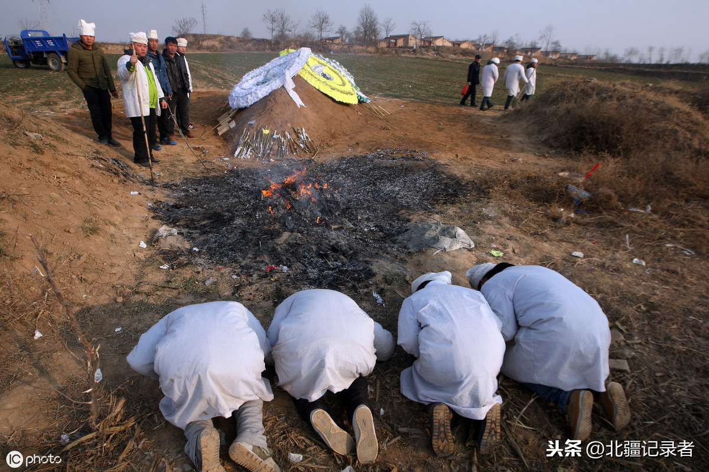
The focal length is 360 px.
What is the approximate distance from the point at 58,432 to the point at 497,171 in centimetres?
636

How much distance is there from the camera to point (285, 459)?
2031mm

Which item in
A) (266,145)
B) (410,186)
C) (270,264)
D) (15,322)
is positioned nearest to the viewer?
(15,322)

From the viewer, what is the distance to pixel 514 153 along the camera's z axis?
768cm

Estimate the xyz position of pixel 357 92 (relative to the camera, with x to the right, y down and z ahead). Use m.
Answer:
(0.09, -3.88, 9.69)

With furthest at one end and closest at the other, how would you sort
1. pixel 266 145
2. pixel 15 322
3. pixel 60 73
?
pixel 60 73 > pixel 266 145 > pixel 15 322

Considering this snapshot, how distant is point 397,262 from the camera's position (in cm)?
383

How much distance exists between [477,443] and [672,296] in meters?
2.43

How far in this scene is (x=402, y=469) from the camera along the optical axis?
203 centimetres

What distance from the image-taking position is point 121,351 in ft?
8.55

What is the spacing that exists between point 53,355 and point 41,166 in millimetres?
3029

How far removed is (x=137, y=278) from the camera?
11.2 feet

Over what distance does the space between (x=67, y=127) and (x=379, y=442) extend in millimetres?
8218

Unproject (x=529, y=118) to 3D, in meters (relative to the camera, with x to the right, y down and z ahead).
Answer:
(4.58, -3.07, 9.37)

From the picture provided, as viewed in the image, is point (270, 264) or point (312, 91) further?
point (312, 91)

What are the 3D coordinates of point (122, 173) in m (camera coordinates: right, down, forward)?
(-3.52, -0.95, 5.43)

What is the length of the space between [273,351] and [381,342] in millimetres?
746

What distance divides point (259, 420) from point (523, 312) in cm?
175

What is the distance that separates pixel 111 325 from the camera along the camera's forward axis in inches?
112

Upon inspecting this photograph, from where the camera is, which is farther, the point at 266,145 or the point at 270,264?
the point at 266,145

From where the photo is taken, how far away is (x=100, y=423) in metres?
2.04

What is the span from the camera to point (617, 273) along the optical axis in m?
3.53
